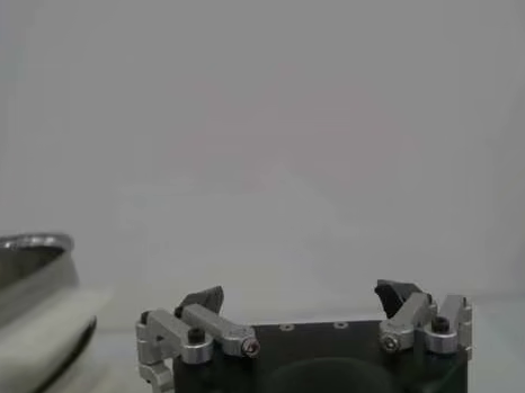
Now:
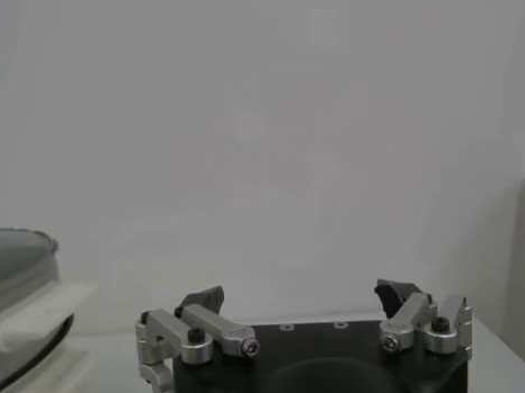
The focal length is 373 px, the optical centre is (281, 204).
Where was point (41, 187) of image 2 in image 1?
[65, 179]
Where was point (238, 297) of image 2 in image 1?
[281, 291]
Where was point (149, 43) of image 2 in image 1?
[167, 10]
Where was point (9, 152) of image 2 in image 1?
[30, 144]
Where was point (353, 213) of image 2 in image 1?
[409, 191]
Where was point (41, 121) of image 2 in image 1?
[59, 107]
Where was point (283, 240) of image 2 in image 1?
[329, 226]
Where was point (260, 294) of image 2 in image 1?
[305, 286]
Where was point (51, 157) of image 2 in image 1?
[73, 146]
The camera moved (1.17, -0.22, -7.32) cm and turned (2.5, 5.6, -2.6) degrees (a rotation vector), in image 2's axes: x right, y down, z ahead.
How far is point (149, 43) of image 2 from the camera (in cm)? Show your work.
Same point in image 1: (167, 10)
Lens distortion: small
With the camera's turn undone = (167, 10) rotated by (-2.5, -5.6, 2.6) degrees = (138, 18)
Disparity in y = 18 - 43 = -25 px
Pixels from centre = 18 - 204 = -186 px
Depth = (focal length * move down - pixels from centre * move ahead) / disparity = (373 * (-0.22) - (-186) * (-7.32)) / (-25) = (-82.06 - 1361.52) / (-25) = -1443.58 / (-25) = 57.7 cm
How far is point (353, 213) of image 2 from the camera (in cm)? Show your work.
Same point in image 1: (409, 191)
Lens distortion: small
With the camera's turn undone = (409, 191) rotated by (-2.5, -5.6, 2.6) degrees = (370, 212)
Disparity in x = 370 - 353 = 17 px
Pixels from centre = 370 - 281 = 89 px
Depth = (focal length * move right - pixels from centre * move ahead) / disparity = (373 * 1.17 - 89 * (-7.32)) / 17 = (436.41 - (-651.48)) / 17 = 1087.89 / 17 = 64.0 cm
